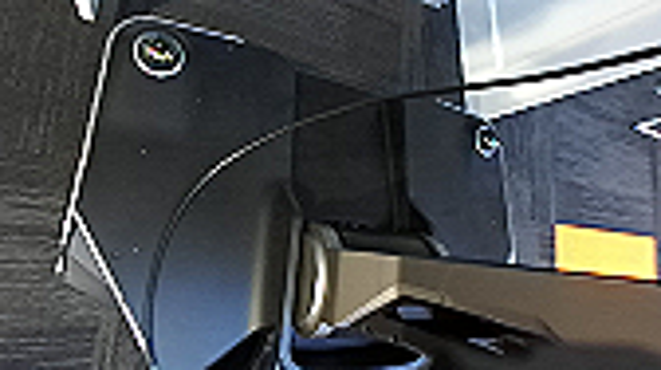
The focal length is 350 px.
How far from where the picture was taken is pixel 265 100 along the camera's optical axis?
465 mm

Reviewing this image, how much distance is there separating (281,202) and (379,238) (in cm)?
12.5

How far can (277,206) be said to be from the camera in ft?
1.407

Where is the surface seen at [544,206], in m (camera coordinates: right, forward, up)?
(0.702, 1.125, -0.038)

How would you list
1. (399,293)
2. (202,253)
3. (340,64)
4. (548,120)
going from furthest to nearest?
(548,120), (340,64), (202,253), (399,293)

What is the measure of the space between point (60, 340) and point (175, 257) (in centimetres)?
37.6

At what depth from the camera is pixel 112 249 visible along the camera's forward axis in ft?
1.157

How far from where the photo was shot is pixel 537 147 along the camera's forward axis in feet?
3.703

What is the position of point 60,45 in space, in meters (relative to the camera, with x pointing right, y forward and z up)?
(-0.454, 0.600, 0.256)

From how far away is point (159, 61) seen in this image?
1.326ft

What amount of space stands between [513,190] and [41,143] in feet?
3.776

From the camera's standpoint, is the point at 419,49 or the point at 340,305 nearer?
the point at 340,305

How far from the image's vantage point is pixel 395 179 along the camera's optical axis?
22.10 inches

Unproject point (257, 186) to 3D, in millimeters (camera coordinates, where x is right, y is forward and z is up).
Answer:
(-84, 433, 10)

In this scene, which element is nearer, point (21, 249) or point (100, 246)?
point (100, 246)

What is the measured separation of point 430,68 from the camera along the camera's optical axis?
0.967 meters

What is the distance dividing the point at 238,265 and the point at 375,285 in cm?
17.9

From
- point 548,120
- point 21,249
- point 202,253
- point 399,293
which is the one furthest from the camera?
point 548,120

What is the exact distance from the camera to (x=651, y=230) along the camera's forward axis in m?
1.397

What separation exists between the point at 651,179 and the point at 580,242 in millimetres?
568

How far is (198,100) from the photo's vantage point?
16.64 inches

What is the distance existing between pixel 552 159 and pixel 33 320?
54.94 inches
